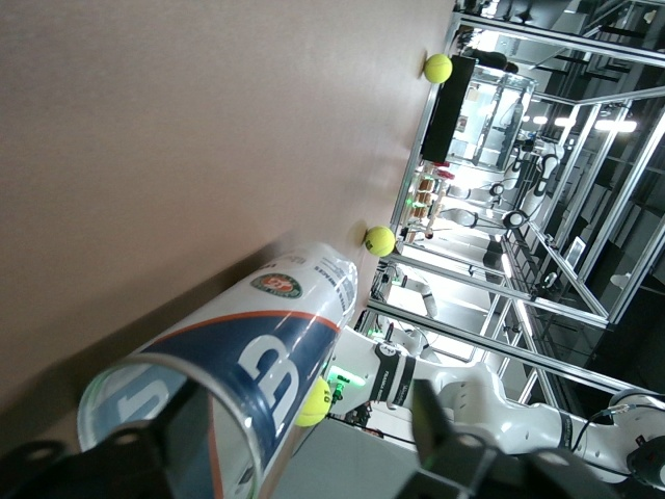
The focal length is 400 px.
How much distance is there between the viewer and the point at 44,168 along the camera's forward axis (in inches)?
4.22

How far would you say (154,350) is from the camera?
0.15 metres

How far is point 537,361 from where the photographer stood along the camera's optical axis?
1.49 metres

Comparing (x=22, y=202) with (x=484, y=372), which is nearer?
(x=22, y=202)

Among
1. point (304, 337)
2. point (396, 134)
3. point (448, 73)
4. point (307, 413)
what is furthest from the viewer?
point (448, 73)

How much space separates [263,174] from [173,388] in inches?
5.25

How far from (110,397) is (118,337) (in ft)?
0.07

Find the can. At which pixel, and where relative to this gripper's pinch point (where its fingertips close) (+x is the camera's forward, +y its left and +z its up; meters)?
(260, 343), offset (0.007, 0.022, 0.024)

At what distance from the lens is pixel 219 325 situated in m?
0.17

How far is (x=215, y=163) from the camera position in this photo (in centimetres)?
19.2

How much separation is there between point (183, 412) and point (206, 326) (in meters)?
0.04

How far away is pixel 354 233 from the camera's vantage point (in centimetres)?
71.4

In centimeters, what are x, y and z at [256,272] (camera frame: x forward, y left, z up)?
(23.4, 4.6, -1.1)

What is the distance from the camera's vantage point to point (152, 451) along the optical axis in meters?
0.11

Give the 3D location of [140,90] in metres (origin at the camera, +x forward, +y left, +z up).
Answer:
(0.132, 0.064, 0.054)

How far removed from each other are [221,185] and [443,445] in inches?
6.08

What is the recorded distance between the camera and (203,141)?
0.17 metres

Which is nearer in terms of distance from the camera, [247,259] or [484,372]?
[247,259]
